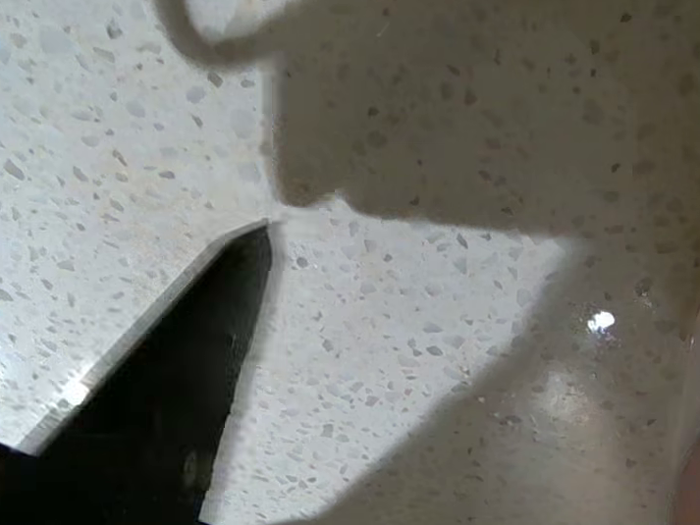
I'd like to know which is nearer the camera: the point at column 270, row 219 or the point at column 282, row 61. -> The point at column 282, row 61.
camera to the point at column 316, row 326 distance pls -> 16.4 centimeters.
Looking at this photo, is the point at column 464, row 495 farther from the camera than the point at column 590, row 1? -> Yes.
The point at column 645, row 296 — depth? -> 13.6 centimeters.
